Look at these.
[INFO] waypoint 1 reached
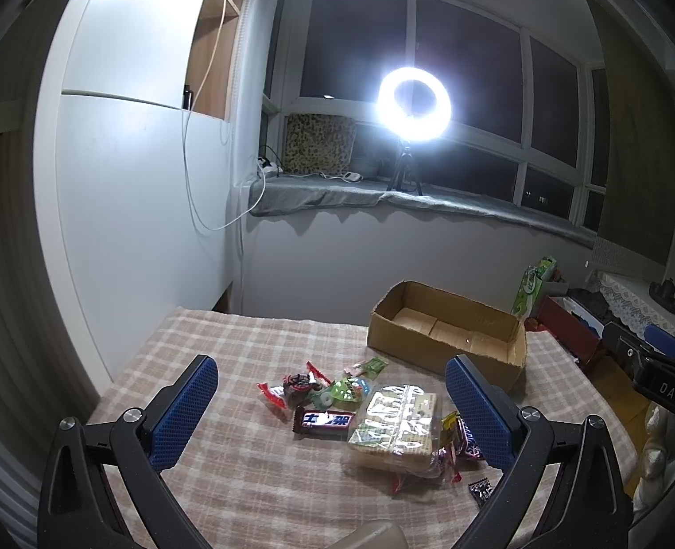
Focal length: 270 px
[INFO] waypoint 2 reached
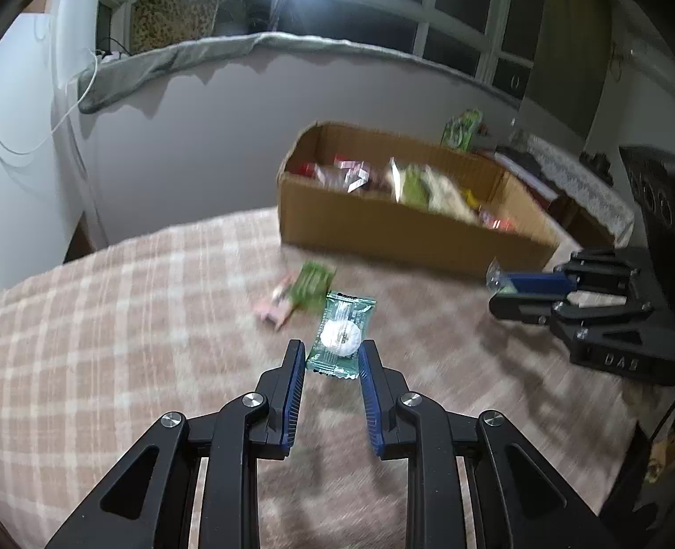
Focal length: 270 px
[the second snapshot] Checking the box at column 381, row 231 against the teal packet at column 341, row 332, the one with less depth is the teal packet.
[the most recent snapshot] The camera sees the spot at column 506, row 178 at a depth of 1.0 ft.
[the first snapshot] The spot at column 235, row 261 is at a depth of 2.8 ft.
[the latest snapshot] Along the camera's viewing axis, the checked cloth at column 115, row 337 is 0.5 ft out.
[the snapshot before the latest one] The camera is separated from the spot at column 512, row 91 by 4.1 ft.
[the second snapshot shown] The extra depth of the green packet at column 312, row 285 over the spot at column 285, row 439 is 0.4 ft.
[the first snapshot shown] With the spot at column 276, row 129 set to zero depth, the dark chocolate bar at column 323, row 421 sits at -3.4 ft.
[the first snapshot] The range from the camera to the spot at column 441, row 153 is 4.7 ft.
